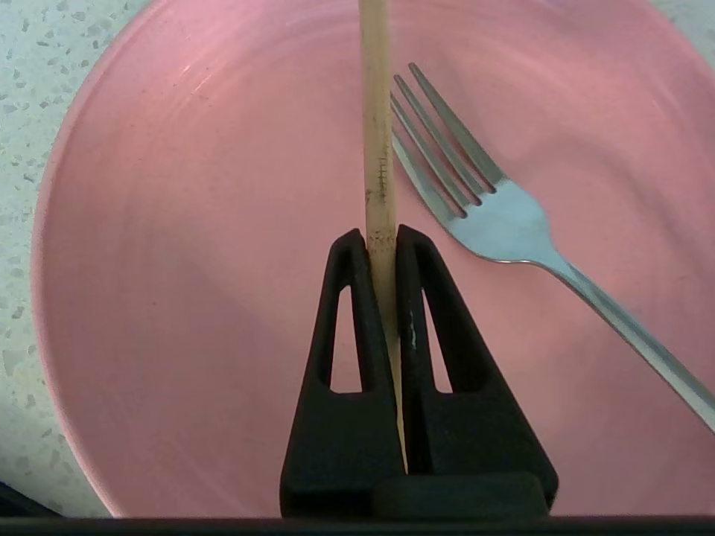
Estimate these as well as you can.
Depth to the pink plate @ [155, 261], please. Reply in plain English. Answer: Depth: 5.3 inches.
Estimate how far from the lens the surface at [21, 105] is. Reply in plain English. Answer: Approximately 5.6 inches.
What is the depth value of the surface at [482, 109]? Reply in plain English. Answer: It's roughly 6.1 inches from the lens.
